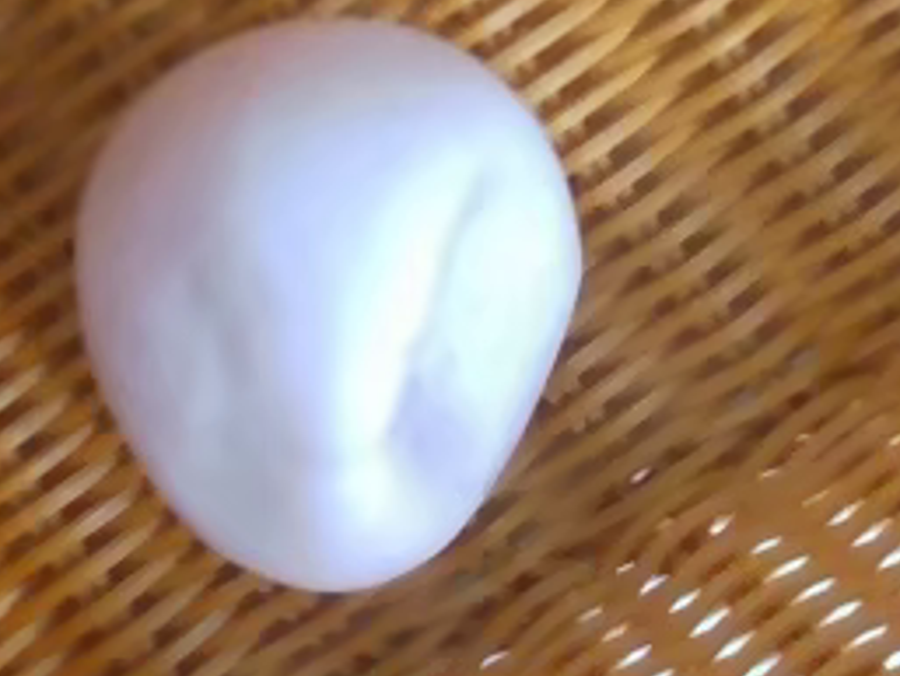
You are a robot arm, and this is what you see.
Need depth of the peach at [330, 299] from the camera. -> 23.8 centimeters.
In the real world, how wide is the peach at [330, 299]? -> 6.1 centimeters.
